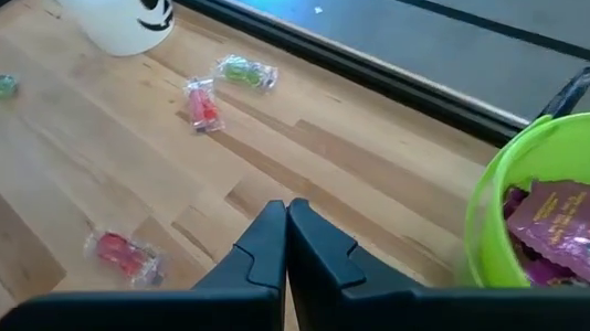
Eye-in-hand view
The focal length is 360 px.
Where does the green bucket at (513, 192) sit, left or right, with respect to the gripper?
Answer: Right.
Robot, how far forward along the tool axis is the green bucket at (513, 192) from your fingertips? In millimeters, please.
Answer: 111 mm.
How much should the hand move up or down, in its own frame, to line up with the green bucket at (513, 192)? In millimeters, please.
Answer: Down by 49 mm.
